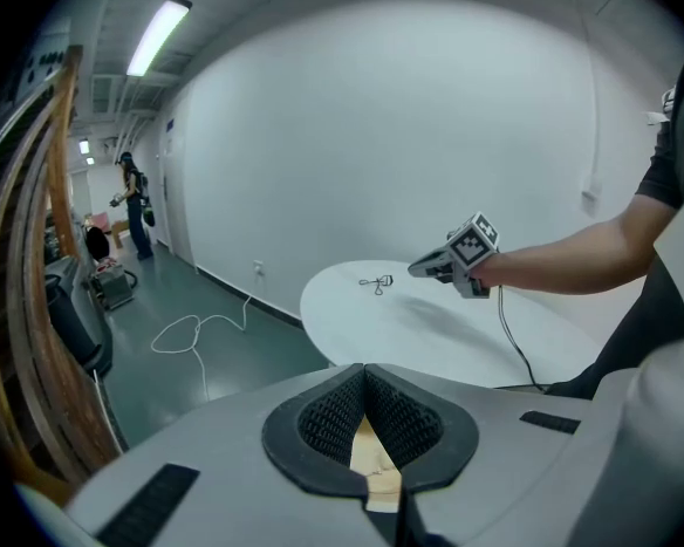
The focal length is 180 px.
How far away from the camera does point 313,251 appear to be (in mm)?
1043

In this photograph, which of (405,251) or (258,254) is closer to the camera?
(405,251)

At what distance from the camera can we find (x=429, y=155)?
24.04 inches

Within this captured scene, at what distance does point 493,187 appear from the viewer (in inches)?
21.11

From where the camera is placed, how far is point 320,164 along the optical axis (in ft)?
2.732

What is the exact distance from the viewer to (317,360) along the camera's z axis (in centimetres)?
114.6

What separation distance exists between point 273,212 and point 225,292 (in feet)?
3.679

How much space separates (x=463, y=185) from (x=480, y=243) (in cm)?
53.6

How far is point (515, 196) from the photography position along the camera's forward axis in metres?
0.499

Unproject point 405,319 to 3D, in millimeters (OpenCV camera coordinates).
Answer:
(155, 112, 407)

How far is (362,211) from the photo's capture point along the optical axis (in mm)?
830

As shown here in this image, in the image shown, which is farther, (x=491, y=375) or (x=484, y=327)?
(x=484, y=327)

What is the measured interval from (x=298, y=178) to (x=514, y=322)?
3.844 feet

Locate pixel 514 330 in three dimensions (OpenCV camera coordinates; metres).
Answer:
(0.512, 0.172, 0.374)

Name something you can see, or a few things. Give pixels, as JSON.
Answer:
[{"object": "person", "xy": [134, 205]}]

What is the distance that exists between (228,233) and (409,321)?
154.3cm

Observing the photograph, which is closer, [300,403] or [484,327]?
[300,403]

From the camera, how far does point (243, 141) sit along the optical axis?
0.986 metres
